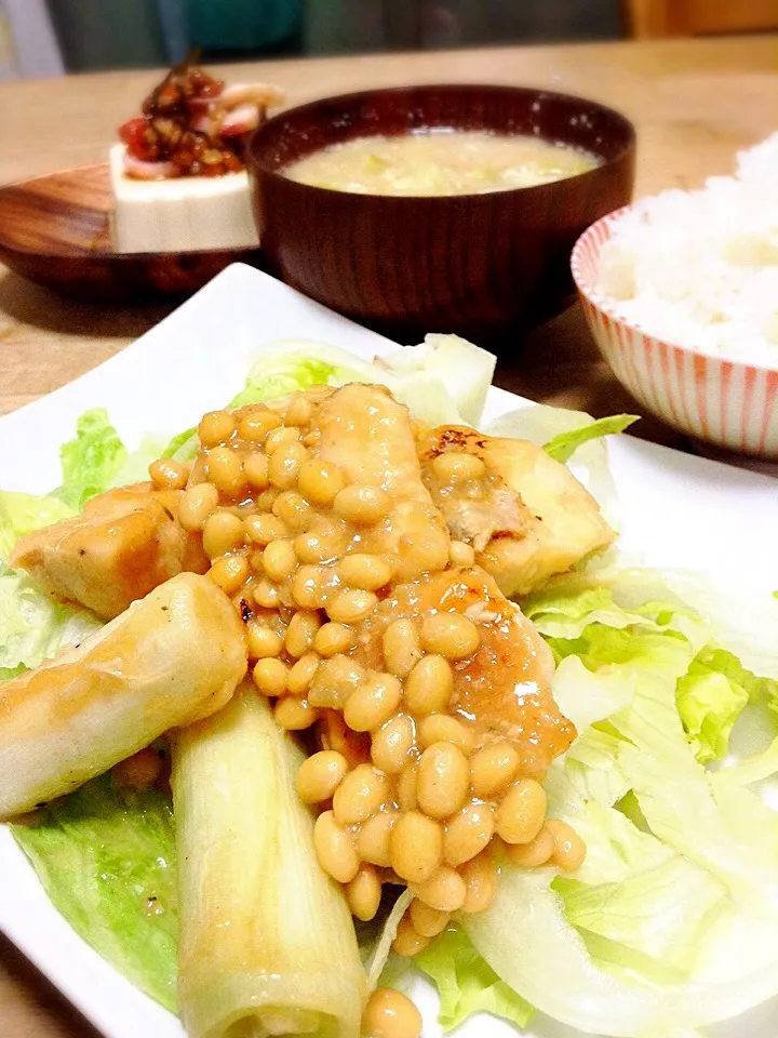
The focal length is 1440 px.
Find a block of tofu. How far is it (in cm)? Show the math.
Position in the image: (179, 211)
Edges: (113, 204), (253, 218)
Apparent span = √((253 - 113)² + (218 - 204)²) = 141 px
Real span ≈ 5.0 cm
Depth = focal length · real span / apparent span = 1440 · 5.0 / 141 = 51.1 cm
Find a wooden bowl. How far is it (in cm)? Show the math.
Position in the image: (444, 231)
Edges: (259, 225), (629, 199)
Apparent span = √((629 - 259)² + (225 - 199)²) = 371 px
Real span ≈ 11.0 cm
Depth = focal length · real span / apparent span = 1440 · 11.0 / 371 = 42.7 cm
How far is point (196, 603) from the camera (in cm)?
30.1
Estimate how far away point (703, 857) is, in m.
0.31
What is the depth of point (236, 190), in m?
0.51
